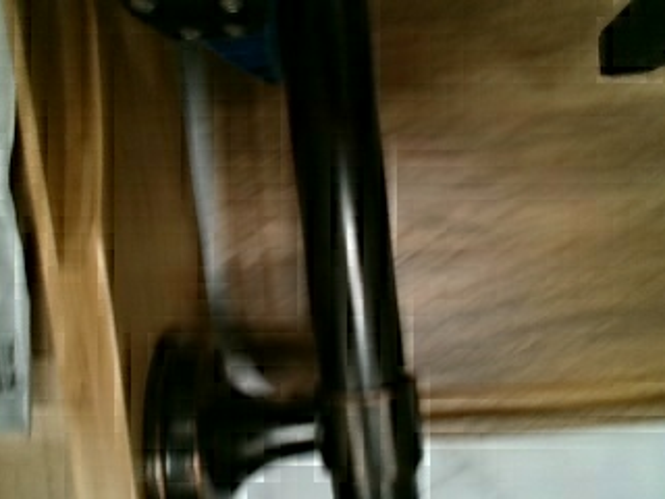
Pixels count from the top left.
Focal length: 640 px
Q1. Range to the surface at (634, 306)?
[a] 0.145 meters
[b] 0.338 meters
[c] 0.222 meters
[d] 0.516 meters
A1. [c] 0.222 meters

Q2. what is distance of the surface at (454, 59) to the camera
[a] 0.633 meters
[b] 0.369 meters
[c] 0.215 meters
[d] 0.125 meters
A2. [c] 0.215 meters

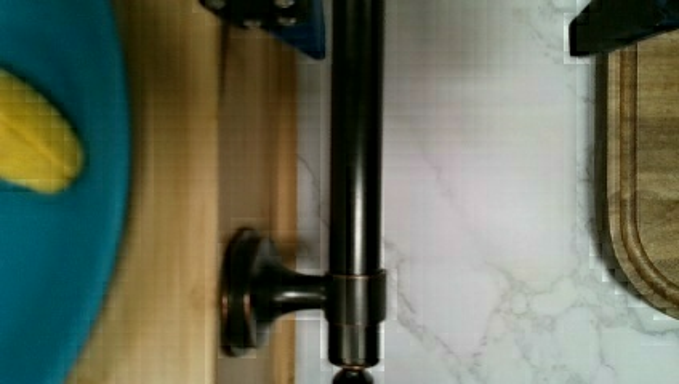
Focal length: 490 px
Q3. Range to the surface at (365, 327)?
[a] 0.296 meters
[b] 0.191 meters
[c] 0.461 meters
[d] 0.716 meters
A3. [b] 0.191 meters

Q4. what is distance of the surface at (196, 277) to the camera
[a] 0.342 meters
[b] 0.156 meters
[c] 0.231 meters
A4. [b] 0.156 meters

